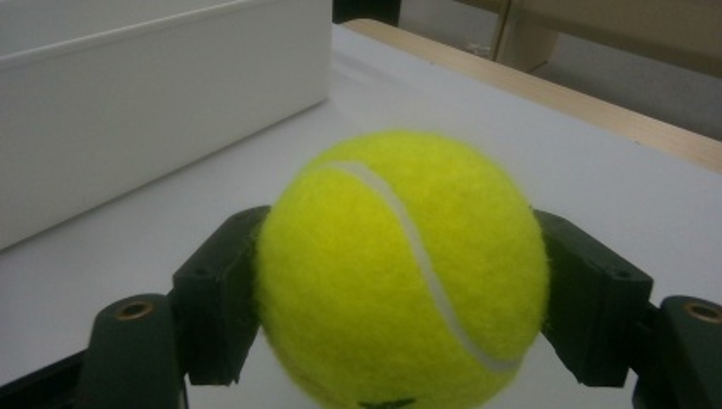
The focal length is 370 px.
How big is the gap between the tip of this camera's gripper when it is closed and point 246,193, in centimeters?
15.2

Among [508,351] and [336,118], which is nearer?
[508,351]

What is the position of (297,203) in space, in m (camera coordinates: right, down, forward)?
(-0.013, 0.000, 0.074)

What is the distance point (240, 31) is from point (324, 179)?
199mm

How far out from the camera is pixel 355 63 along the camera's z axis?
0.38 metres

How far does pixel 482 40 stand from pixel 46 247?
7.674 feet

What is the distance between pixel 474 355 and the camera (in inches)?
2.69

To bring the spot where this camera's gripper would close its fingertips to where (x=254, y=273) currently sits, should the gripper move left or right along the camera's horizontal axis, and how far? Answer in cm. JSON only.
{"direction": "left", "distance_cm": 3.2}

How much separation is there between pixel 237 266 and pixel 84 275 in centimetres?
17.2

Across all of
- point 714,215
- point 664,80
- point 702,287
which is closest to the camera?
point 702,287

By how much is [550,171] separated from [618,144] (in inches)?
2.94

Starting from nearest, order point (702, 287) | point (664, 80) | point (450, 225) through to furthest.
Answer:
point (450, 225) < point (702, 287) < point (664, 80)

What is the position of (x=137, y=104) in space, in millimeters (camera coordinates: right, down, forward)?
(-126, -56, 207)

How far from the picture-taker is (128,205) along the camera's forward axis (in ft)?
0.75

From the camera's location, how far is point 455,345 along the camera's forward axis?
0.218 ft

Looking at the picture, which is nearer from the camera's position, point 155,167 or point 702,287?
point 702,287

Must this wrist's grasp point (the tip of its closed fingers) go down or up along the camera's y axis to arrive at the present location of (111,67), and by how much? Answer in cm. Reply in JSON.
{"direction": "up", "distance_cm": 7.7}

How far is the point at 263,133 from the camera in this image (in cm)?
28.5

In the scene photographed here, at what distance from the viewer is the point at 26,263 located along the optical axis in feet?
0.65

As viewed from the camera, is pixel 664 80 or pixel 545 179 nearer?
pixel 545 179

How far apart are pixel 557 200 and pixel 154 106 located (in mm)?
255

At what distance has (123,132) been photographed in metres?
0.21

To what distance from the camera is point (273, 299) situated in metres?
0.07

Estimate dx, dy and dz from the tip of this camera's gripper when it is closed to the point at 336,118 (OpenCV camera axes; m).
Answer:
(-0.028, -0.076, 0.189)

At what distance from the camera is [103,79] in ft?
0.62

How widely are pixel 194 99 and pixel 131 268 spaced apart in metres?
0.11

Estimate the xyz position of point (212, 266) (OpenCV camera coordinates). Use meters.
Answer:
(-0.028, 0.012, 0.069)
